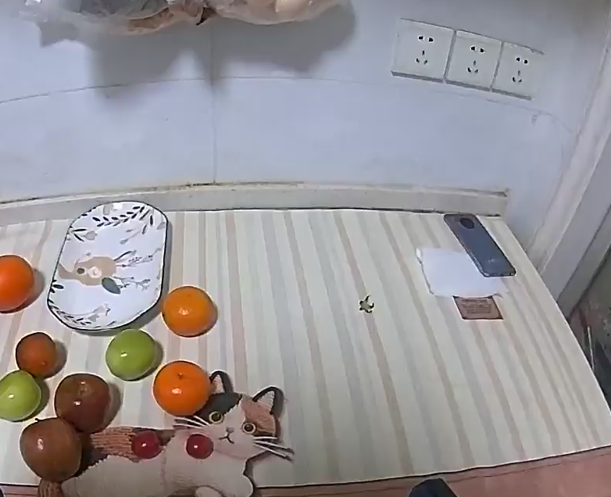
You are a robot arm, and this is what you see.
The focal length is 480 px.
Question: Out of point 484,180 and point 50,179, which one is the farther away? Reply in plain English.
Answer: Point 484,180, it's more distant.

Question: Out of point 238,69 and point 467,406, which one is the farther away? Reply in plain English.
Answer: Point 238,69, it's more distant.

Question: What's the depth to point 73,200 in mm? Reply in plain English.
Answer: Its depth is about 732 mm.

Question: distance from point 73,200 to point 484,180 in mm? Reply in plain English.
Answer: My estimate is 731 mm.

